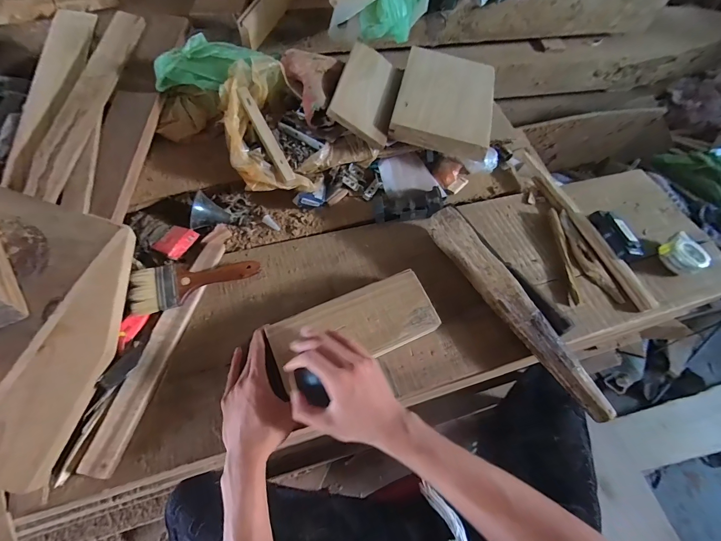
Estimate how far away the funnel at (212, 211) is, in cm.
57.0
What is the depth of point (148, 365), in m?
0.466
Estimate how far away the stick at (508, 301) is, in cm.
51.7
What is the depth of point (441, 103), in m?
0.656
